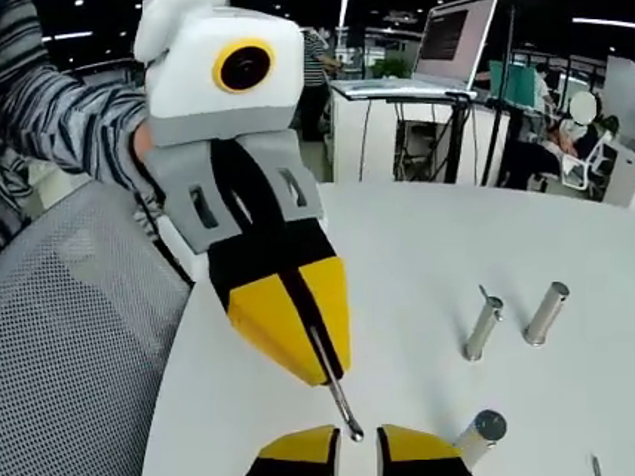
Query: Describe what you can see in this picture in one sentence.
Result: A white and grey gripper with yellow and black fingers holds a thin metal pin above a white table where metal cylinders stand, with a person in a striped sleeve at the left and an office in the background.
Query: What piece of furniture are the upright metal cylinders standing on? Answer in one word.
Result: Table
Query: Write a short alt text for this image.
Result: A yellow-tipped gripper holds a thin metal pin over a white table with metal cylinders on it.
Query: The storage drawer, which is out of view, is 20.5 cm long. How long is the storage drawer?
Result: The storage drawer is 20.5 cm long.
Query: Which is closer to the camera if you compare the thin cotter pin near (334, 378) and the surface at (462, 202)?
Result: the thin cotter pin near (334, 378)
